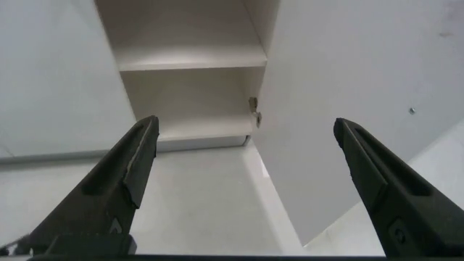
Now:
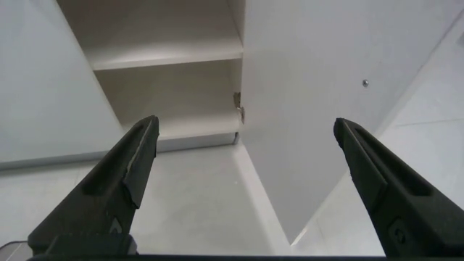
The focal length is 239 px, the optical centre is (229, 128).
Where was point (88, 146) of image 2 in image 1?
[100, 144]
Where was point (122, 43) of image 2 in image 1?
[146, 45]
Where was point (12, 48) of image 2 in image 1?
[43, 46]
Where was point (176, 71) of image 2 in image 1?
[188, 72]
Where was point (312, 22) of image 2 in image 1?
[356, 47]
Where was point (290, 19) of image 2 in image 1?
[329, 41]
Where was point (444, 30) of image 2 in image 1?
out of view
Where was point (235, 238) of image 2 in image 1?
[246, 238]
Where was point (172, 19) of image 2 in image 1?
[194, 23]
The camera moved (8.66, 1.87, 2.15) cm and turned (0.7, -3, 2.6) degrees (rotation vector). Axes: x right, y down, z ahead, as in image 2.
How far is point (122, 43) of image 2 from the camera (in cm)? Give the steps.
Match in image 1: (146, 45)
Lens distortion: small
Corrected for the turn = (146, 45) rotated by (-0.7, 3, -2.6) degrees = (157, 53)
Parallax in x = 157 - 122 = 35 px
Pixels from centre = 157 - 229 = -72 px
Depth = (focal length * move right - pixels from centre * move ahead) / parallax = (239 * 8.66 - (-72) * 2.15) / 35 = (2069.74 - (-154.8)) / 35 = 2224.54 / 35 = 63.6 cm
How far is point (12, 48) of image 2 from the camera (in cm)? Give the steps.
Match in image 1: (43, 46)
Lens distortion: small
Corrected for the turn = (43, 46) rotated by (-0.7, 3, -2.6) degrees = (60, 60)
Parallax in x = 60 - 12 = 48 px
Pixels from centre = 60 - 229 = -169 px
Depth = (focal length * move right - pixels from centre * move ahead) / parallax = (239 * 8.66 - (-169) * 2.15) / 48 = (2069.74 - (-363.35)) / 48 = 2433.09 / 48 = 50.7 cm
